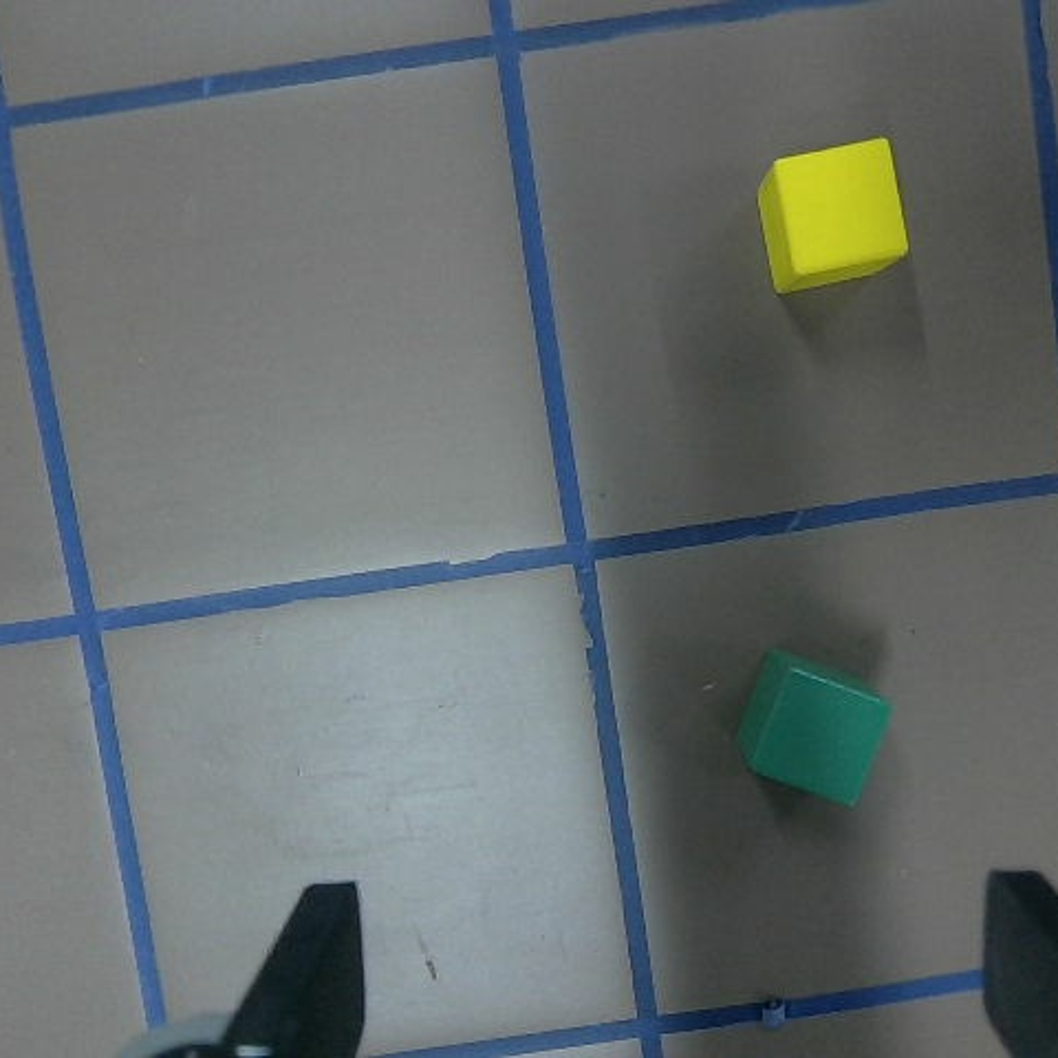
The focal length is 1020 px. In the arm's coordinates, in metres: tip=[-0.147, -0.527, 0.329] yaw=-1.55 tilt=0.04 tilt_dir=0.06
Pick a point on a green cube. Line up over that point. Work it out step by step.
Green cube: pixel (812, 726)
Going straight down, the gripper lands at: (613, 609)
Error right in the image ≈ 0.086 m
Error up in the image ≈ -0.046 m
Image right, in the arm's axes = (cos(yaw), sin(yaw)) = (cos(-1.55), sin(-1.55)) = (0.021, -1.000)
Image up, in the arm's axes = (-sin(yaw), cos(yaw)) = (1.000, 0.021)
Move = error right × image right + error up × image up = 0.086 × (0.021, -1.000) + (-0.046) × (1.000, 0.021) = (-0.044, -0.087) m
New position = tip + move = (-0.147, -0.527) + (-0.044, -0.087) = (-0.191, -0.614) m
Length of the move = √((-0.044)² + (-0.087)²) = 0.097 m
Lined up to begin with (within 0.02 m)? 0.097 ≥ 0.02, so no
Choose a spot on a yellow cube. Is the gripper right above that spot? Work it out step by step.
Yellow cube: pixel (832, 208)
Going straight down, the gripper lands at: (613, 609)
Error right in the image ≈ 0.093 m
Error up in the image ≈ 0.177 m
Image right, in the arm's axes = (cos(yaw), sin(yaw)) = (cos(-1.55), sin(-1.55)) = (0.021, -1.000)
Image up, in the arm's axes = (-sin(yaw), cos(yaw)) = (1.000, 0.021)
Move = error right × image right + error up × image up = 0.093 × (0.021, -1.000) + 0.177 × (1.000, 0.021) = (0.179, -0.089) m
New position = tip + move = (-0.147, -0.527) + (0.179, -0.089) = (0.032, -0.616) m
Length of the move = √(0.179² + (-0.089)²) = 0.200 m
Lined up (within 0.02 m)? 0.200 ≥ 0.02, so no
